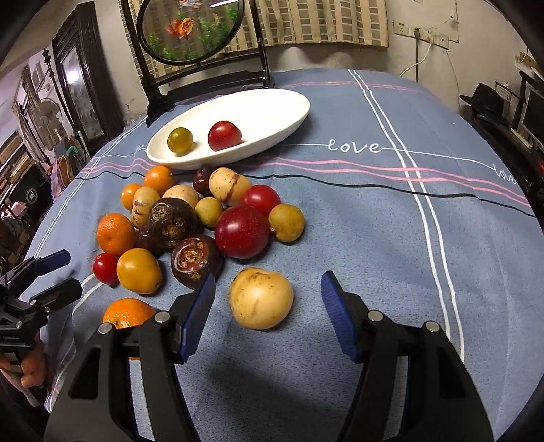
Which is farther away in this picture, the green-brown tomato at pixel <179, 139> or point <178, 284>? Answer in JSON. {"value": "green-brown tomato at pixel <179, 139>"}
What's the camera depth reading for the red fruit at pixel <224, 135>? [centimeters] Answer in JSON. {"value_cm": 22}
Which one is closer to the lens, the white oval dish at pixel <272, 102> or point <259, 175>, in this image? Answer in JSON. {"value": "point <259, 175>"}
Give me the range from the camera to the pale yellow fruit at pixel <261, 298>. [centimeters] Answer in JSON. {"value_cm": 10}
